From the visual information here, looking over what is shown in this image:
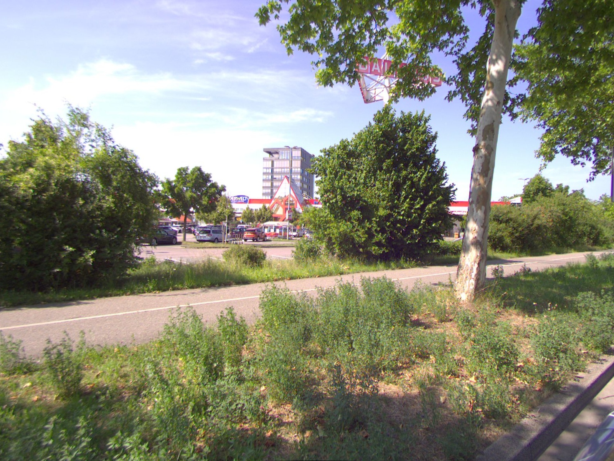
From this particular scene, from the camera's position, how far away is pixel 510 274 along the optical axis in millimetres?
11747

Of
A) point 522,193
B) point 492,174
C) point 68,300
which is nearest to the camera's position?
point 492,174

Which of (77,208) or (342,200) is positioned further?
(342,200)

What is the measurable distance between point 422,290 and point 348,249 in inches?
266

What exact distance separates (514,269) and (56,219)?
47.5 ft

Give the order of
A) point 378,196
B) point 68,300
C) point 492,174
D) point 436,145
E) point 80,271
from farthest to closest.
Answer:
point 436,145, point 378,196, point 80,271, point 68,300, point 492,174

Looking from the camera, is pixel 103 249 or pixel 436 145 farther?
pixel 436 145

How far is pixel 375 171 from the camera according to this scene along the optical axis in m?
16.5

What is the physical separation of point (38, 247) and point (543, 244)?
33483 millimetres

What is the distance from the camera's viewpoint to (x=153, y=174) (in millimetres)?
9495

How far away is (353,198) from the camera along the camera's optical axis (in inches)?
601

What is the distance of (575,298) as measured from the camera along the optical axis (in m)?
7.57

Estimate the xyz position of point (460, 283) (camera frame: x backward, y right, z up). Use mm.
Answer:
(-6579, 2680, -883)

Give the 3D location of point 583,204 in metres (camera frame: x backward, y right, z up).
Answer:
(-32.45, 23.99, 2.14)

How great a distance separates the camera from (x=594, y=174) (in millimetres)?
17603

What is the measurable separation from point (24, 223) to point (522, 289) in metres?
10.8

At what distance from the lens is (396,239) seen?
15.6m

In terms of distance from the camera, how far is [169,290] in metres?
8.76

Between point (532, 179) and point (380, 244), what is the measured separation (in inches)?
1867

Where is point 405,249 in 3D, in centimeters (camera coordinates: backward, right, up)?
(-1578, 411, -74)

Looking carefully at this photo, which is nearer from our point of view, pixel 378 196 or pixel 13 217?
pixel 13 217

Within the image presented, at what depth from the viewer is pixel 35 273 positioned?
794 centimetres

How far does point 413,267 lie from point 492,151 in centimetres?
865
